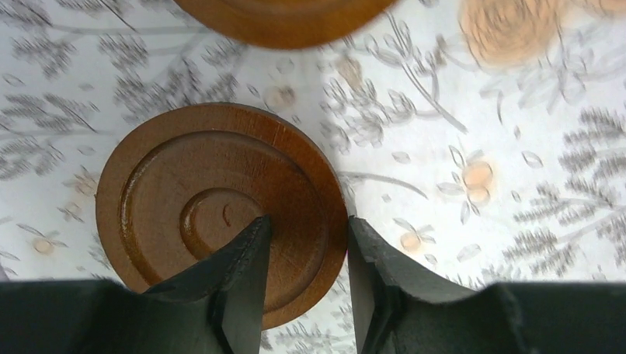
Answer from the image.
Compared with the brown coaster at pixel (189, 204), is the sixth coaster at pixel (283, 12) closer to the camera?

yes

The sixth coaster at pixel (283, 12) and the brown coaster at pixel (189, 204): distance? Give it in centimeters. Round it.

It's about 9 cm.

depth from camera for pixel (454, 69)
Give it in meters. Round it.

Maybe 0.13 m.

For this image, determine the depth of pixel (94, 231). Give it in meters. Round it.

Depth: 0.16 m.

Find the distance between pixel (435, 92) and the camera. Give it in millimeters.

It's about 136 mm away.

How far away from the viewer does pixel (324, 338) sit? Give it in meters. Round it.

I'd estimate 0.18 m.

